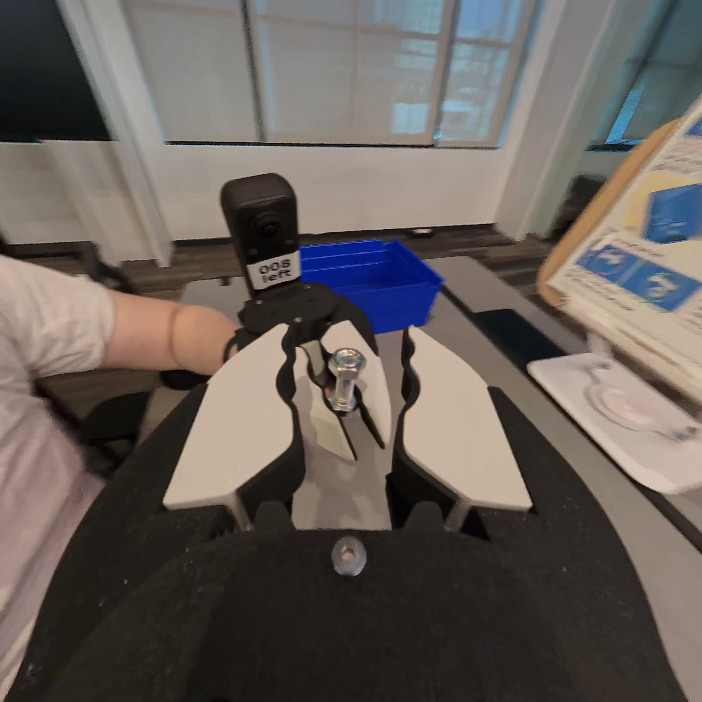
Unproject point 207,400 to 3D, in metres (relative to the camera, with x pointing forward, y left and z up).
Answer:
(0.084, 0.041, -0.014)

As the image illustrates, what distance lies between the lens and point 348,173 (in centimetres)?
264.0

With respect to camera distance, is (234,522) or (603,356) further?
(603,356)

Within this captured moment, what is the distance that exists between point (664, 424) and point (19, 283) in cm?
79.1

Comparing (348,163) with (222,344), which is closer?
(222,344)

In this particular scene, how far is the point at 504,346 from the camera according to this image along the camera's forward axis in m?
0.546

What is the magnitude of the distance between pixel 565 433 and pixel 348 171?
2.823 metres

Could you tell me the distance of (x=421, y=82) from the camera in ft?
8.003

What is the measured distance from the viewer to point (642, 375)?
1.368 meters

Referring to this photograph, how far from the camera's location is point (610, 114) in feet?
9.931

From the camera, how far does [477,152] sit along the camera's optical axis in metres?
2.838

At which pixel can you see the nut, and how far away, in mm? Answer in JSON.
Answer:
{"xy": [340, 403], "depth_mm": 166}

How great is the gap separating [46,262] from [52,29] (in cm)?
193.6

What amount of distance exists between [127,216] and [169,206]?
0.334 m

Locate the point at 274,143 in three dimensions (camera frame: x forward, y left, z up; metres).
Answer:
(2.420, 0.626, 1.708)

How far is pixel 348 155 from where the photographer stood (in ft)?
8.388

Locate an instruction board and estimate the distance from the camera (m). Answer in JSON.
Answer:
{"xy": [638, 304], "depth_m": 0.338}

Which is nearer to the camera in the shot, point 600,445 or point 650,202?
point 650,202

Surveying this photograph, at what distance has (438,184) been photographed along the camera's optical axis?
2918 mm

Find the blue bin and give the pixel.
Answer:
(376,289)

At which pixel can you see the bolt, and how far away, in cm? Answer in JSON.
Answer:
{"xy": [343, 380], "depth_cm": 15.4}
